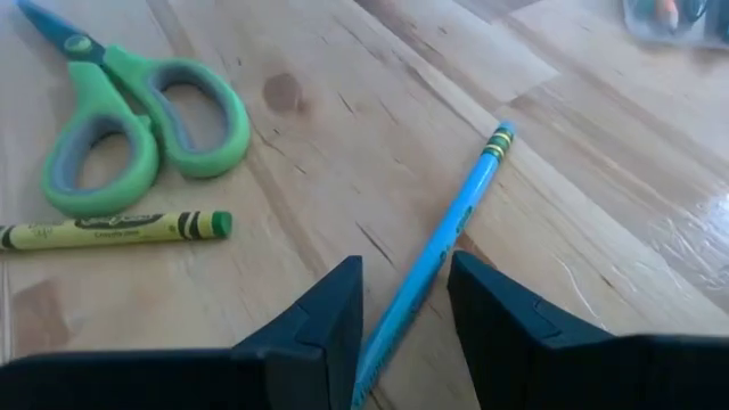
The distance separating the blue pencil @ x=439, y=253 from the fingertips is 2 cm.
